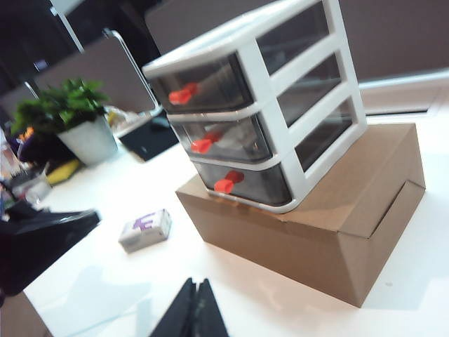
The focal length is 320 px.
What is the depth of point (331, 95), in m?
0.315
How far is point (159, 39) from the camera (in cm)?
104.6
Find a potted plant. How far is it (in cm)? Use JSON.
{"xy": [66, 123], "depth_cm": 92.4}
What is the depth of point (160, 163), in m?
0.813
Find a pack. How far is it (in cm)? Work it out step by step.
Position in the image: (145, 230)
Edge pixels: (118, 241), (171, 221)
Span in the image = √((171 − 118)² + (241 − 221)²) = 57 px
True span ≈ 8.8 cm
Distance = focal length × true span / span in the image = 320 × 8.8 / 57 = 49.4 cm
